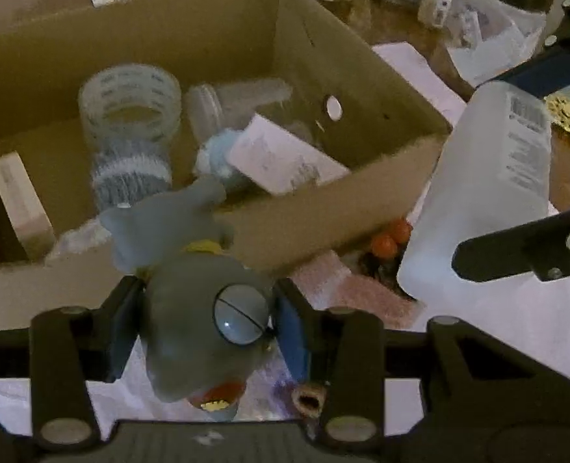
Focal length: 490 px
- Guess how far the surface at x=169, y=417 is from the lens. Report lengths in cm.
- 26 centimetres
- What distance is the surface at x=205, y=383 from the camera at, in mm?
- 124 millimetres
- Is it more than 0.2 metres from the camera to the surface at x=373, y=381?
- no
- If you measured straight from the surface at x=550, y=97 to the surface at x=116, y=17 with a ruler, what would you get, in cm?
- 50 centimetres
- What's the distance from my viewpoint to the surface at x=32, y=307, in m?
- 0.21 metres
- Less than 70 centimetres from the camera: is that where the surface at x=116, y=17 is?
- yes
